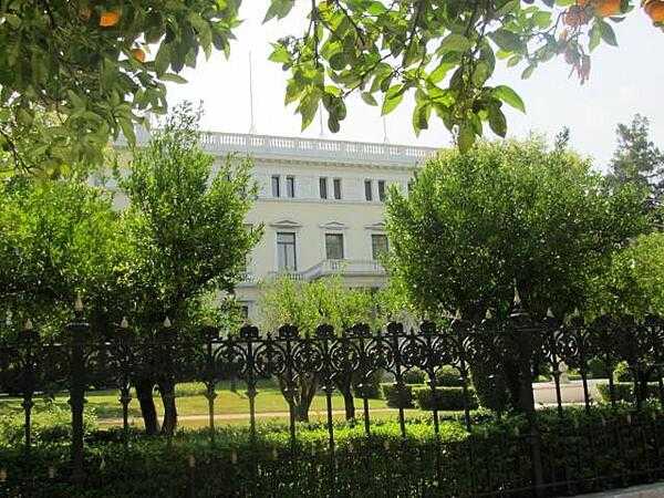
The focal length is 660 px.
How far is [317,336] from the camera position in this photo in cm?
609

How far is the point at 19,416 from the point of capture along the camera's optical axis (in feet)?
44.7

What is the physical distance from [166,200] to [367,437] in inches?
327

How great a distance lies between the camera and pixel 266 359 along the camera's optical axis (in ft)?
19.4

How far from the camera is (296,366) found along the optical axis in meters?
6.02

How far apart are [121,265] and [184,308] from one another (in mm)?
1457

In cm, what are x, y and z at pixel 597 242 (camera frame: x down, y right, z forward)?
(-17, 729, 1816)

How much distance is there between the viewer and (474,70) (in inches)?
132

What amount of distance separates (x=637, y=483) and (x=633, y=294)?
15236 mm

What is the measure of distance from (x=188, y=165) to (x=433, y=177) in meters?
7.90

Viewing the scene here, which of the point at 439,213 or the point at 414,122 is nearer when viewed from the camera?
the point at 414,122

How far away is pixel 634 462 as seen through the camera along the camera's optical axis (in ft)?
23.6

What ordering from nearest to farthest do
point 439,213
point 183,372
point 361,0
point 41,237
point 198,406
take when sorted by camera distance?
point 361,0, point 183,372, point 41,237, point 439,213, point 198,406

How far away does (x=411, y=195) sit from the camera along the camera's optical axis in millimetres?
18953

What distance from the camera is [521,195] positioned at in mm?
18297

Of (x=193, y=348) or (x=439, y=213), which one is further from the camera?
(x=439, y=213)

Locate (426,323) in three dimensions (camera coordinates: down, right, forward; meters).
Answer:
(0.74, 0.93, 6.51)

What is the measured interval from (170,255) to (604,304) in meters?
13.0

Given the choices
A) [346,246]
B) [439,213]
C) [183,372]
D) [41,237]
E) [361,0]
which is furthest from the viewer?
[346,246]

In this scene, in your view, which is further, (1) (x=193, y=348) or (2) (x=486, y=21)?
(1) (x=193, y=348)

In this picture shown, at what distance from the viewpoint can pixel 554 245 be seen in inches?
683

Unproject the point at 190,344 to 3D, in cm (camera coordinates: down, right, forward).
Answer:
(83, -122, 570)

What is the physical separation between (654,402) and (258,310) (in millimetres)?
28428
